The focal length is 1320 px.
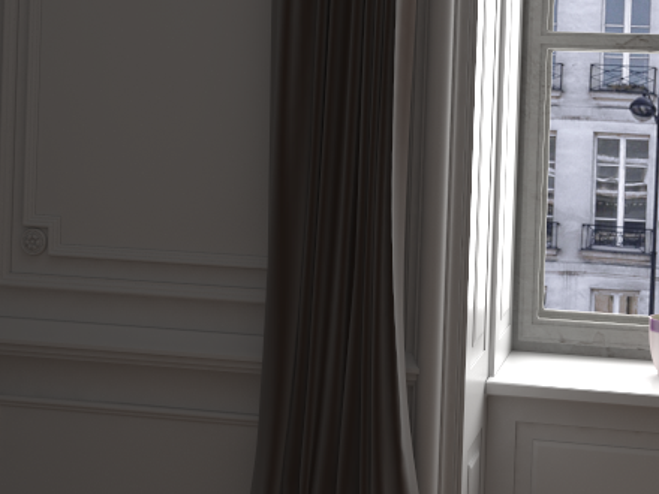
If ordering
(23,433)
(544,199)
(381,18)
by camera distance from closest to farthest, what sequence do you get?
(381,18)
(23,433)
(544,199)

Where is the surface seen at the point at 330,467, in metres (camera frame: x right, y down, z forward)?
(0.00, 0.44, 2.71)

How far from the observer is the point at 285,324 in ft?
8.84

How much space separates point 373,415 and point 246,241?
0.47 metres

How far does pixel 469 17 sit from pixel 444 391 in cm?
76

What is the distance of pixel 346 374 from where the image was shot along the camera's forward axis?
8.80 ft

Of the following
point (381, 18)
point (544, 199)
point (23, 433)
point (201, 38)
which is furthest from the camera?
point (544, 199)

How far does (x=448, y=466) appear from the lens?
2758 mm

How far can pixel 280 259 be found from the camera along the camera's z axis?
106 inches

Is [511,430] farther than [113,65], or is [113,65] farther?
[511,430]

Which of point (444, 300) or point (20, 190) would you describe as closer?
point (444, 300)

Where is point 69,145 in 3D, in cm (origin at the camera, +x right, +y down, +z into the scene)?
(-56, -22, 292)

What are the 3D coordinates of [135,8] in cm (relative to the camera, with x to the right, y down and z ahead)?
(-42, -51, 284)

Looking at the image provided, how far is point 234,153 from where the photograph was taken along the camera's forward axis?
282 centimetres

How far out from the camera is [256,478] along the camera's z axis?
2775 millimetres

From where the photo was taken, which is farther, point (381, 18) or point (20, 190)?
point (20, 190)

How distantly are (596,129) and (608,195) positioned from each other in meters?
0.31

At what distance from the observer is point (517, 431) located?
10.1 ft

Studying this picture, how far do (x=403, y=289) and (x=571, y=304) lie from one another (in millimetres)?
3548

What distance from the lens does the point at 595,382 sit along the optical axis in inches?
120

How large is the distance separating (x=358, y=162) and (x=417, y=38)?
0.28 m

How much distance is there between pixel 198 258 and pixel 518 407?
0.82 m

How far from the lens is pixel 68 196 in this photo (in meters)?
2.93
